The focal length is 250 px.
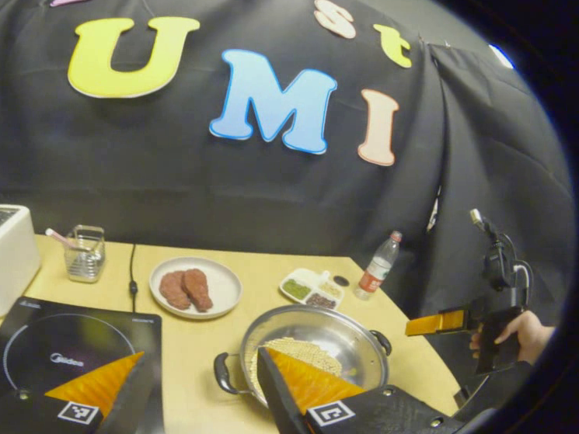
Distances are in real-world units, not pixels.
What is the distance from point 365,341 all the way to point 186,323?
1.222 feet

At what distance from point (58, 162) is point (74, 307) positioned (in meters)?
0.471

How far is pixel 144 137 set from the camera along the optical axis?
53.9 cm

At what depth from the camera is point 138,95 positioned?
18.97 inches

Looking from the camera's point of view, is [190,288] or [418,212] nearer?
[190,288]

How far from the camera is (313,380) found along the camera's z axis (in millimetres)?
107

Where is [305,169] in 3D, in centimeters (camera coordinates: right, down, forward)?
(5.9, -17.2, 79.6)

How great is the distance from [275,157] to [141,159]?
1.266 feet

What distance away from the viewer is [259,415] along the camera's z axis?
10.61 inches

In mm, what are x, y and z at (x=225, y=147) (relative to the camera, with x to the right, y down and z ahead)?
(-166, -224, 652)

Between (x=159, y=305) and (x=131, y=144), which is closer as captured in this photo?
(x=159, y=305)

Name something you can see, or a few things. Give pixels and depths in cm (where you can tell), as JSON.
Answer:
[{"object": "steel pot", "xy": [343, 331], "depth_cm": 46.6}, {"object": "water bottle", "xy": [378, 266]}, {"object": "wooden table", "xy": [207, 431]}, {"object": "black induction cooktop", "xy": [64, 345], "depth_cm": 19.8}, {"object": "wire basket", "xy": [87, 256]}, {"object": "black cable", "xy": [134, 288]}]

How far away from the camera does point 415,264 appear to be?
119.6cm

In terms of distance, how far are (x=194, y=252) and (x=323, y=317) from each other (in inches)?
17.38

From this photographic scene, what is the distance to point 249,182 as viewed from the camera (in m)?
0.728

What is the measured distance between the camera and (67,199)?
486 mm

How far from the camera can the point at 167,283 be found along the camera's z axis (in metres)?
0.489

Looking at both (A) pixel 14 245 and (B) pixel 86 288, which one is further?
(B) pixel 86 288
